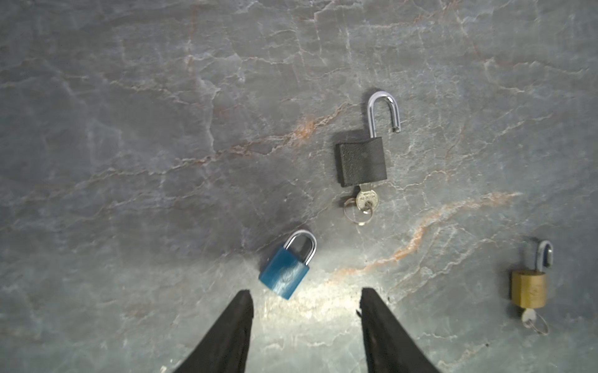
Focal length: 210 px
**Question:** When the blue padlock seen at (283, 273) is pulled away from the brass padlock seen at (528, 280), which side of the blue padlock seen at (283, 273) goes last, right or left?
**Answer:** Right.

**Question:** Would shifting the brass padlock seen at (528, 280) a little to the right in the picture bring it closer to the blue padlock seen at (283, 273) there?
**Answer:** No.

